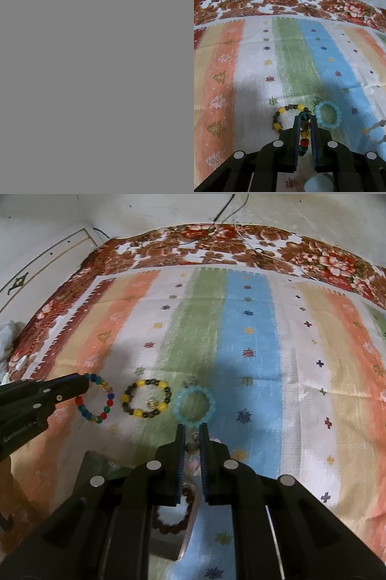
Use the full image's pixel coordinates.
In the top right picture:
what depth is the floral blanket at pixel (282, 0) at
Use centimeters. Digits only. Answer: 59.9
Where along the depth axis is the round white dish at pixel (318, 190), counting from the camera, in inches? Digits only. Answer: 7.1
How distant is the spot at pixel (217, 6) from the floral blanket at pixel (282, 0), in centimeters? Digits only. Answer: 39.9
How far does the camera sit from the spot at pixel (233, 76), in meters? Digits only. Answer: 0.302
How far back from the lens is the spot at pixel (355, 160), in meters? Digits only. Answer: 0.061
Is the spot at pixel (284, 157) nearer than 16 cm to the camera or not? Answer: Yes.
